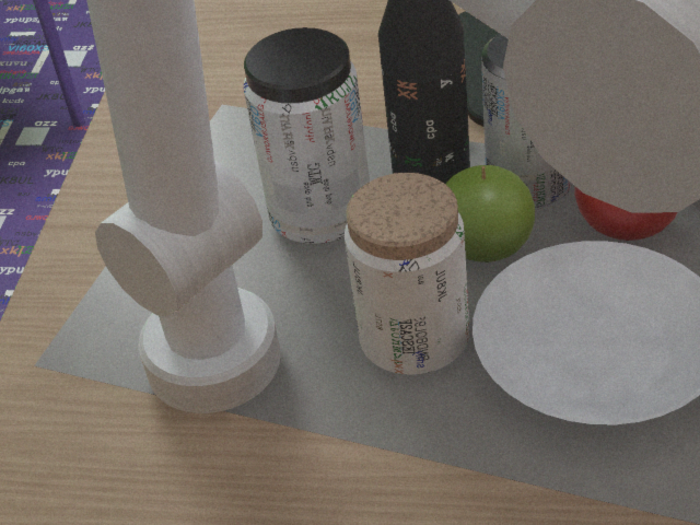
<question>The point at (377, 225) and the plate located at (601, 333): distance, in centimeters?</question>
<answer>18.1</answer>
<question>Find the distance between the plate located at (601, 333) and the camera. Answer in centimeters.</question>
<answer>82.7</answer>
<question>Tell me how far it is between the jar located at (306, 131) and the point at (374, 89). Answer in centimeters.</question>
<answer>22.8</answer>
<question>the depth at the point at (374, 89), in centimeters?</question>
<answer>106.1</answer>
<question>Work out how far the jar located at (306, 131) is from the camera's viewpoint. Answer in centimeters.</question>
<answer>84.7</answer>
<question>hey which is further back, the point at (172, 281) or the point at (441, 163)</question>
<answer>point at (441, 163)</answer>
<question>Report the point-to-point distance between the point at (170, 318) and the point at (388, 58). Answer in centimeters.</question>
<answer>23.9</answer>
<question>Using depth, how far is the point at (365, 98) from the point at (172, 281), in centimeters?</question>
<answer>37.9</answer>
